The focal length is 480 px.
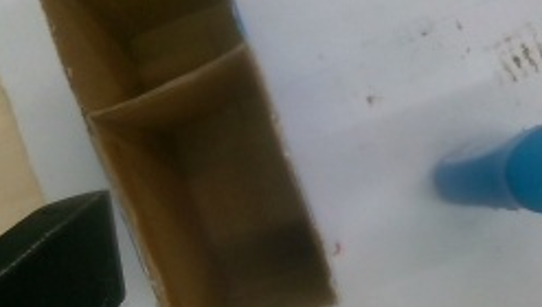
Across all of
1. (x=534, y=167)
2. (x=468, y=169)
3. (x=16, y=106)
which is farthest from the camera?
(x=16, y=106)

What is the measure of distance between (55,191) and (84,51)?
0.617ft

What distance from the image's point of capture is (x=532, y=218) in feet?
1.34

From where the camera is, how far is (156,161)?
354 millimetres

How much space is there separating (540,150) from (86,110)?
0.25m

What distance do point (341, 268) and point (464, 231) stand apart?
115 mm

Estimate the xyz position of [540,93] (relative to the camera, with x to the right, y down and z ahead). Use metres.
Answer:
(0.241, -0.054, 0.413)

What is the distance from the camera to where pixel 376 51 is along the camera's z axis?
425 mm

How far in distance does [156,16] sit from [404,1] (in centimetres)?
21.4

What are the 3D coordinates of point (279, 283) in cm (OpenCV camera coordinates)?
(0.7, 10.3, 37.0)

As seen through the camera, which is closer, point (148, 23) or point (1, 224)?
point (148, 23)

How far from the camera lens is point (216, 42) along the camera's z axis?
428mm

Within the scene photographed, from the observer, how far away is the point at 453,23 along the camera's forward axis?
1.383 feet

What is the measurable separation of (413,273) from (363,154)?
116 millimetres

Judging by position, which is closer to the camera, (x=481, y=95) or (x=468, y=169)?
(x=468, y=169)

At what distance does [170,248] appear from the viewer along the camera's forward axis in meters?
0.30

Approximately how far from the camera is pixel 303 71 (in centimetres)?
42.8

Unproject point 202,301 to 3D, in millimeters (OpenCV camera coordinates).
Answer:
(-46, 102, 323)

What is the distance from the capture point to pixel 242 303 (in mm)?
355

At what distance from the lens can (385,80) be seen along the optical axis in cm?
42.3

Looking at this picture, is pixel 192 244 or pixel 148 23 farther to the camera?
pixel 148 23

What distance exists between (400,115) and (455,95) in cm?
5.2

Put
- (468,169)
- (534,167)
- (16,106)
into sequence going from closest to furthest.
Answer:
1. (534,167)
2. (468,169)
3. (16,106)
